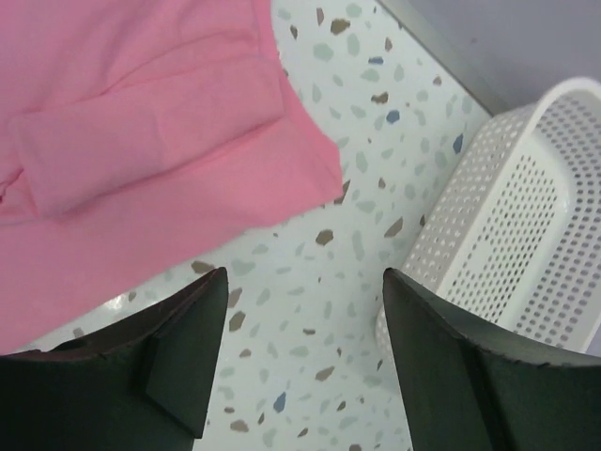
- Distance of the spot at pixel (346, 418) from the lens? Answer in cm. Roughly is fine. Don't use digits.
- Forty-one centimetres.
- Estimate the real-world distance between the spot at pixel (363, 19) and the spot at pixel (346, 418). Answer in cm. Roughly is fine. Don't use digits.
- Forty-one centimetres.
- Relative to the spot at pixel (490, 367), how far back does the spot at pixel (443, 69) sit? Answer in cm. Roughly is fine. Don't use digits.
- Thirty-one centimetres.
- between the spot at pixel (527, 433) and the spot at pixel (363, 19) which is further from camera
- The spot at pixel (363, 19).
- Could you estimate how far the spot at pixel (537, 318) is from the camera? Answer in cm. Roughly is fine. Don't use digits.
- Forty-five centimetres.
